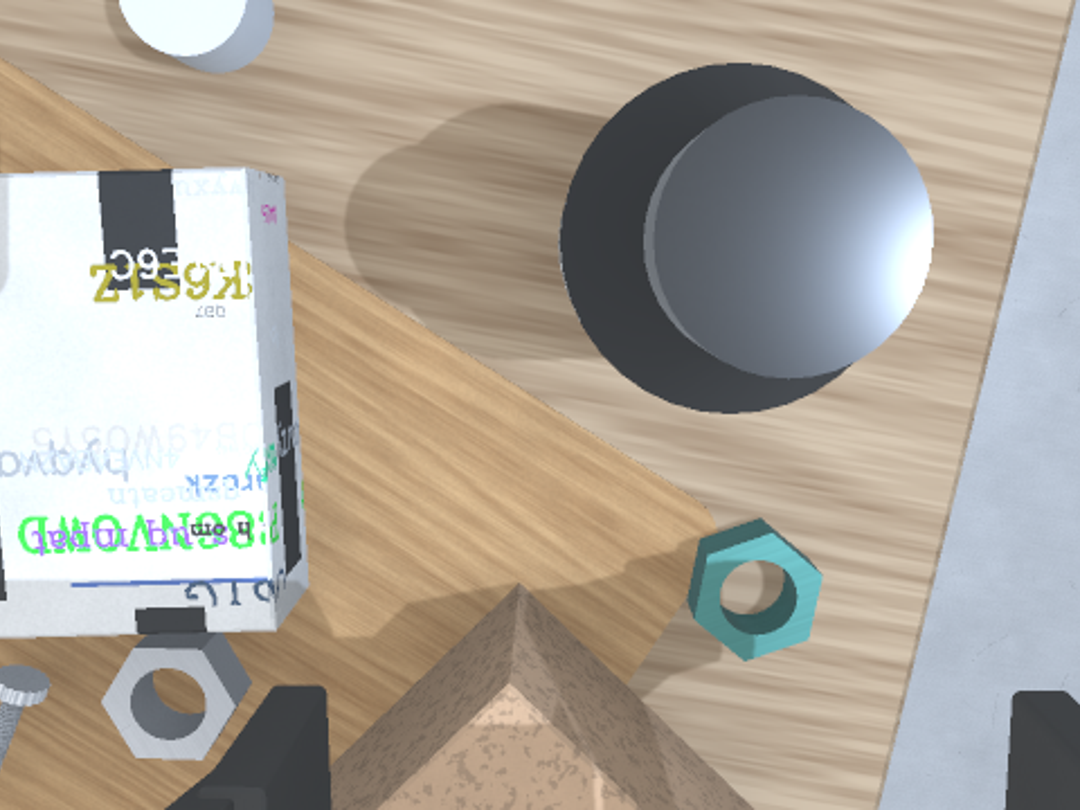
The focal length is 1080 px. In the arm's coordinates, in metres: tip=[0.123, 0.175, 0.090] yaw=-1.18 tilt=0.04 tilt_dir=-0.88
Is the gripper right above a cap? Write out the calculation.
Cap: at (203, 30)
Going straight down, the gripper lands at: (623, 571)
Offset right in the image: about -0.083 m
Offset up in the image: about 0.116 m
Image right, in the arm's axes = (cos(yaw), sin(yaw)) = (cos(-1.18), sin(-1.18)) = (0.381, -0.925)
Image up, in the arm's axes = (-sin(yaw), cos(yaw)) = (0.925, 0.381)
Move = offset right * image right + offset up * image up = -0.083 * (0.381, -0.925) + 0.116 * (0.925, 0.381) = (0.076, 0.121) m
Target = tip + move = (0.123, 0.175) + (0.076, 0.121) = (0.199, 0.296) m
Distance to move = sqrt(0.076^2 + 0.121^2) = 0.143 m
Lined up (within 0.02 m)? 0.143 >= 0.02, so no
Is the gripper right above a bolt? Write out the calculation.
Bolt: at (16, 696)
Going straight down, the gripper lands at: (623, 571)
Offset right in the image: about -0.135 m
Offset up in the image: about -0.024 m
Image right, in the arm's axes = (cos(yaw), sin(yaw)) = (cos(-1.18), sin(-1.18)) = (0.381, -0.925)
Image up, in the arm's axes = (-sin(yaw), cos(yaw)) = (0.925, 0.381)
Move = offset right * image right + offset up * image up = -0.135 * (0.381, -0.925) + (-0.024) * (0.925, 0.381) = (-0.074, 0.116) m
Target = tip + move = (0.123, 0.175) + (-0.074, 0.116) = (0.049, 0.291) m
Distance to move = sqrt((-0.074)^2 + 0.116^2) = 0.138 m
Lined up (within 0.02 m)? 0.138 >= 0.02, so no
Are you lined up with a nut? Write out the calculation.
Nut: at (768, 622)
Going straight down, the gripper lands at: (623, 571)
Offset right in the image: about 0.033 m
Offset up in the image: about -0.010 m
Image right, in the arm's axes = (cos(yaw), sin(yaw)) = (cos(-1.18), sin(-1.18)) = (0.381, -0.925)
Image up, in the arm's axes = (-sin(yaw), cos(yaw)) = (0.925, 0.381)
Move = offset right * image right + offset up * image up = 0.033 * (0.381, -0.925) + (-0.010) * (0.925, 0.381) = (0.003, -0.034) m
Target = tip + move = (0.123, 0.175) + (0.003, -0.034) = (0.126, 0.141) m
Distance to move = sqrt(0.003^2 + (-0.034)^2) = 0.034 m
Lined up (within 0.02 m)? 0.034 >= 0.02, so no
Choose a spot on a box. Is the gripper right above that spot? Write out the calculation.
Box: at (68, 406)
Going straight down, the gripper lands at: (623, 571)
Offset right in the image: about -0.110 m
Offset up in the image: about 0.044 m
Image right, in the arm's axes = (cos(yaw), sin(yaw)) = (cos(-1.18), sin(-1.18)) = (0.381, -0.925)
Image up, in the arm's axes = (-sin(yaw), cos(yaw)) = (0.925, 0.381)
Move = offset right * image right + offset up * image up = -0.110 * (0.381, -0.925) + 0.044 * (0.925, 0.381) = (-0.001, 0.119) m
Target = tip + move = (0.123, 0.175) + (-0.001, 0.119) = (0.122, 0.294) m
Distance to move = sqrt((-0.001)^2 + 0.119^2) = 0.119 m
Lined up (within 0.02 m)? 0.119 >= 0.02, so no
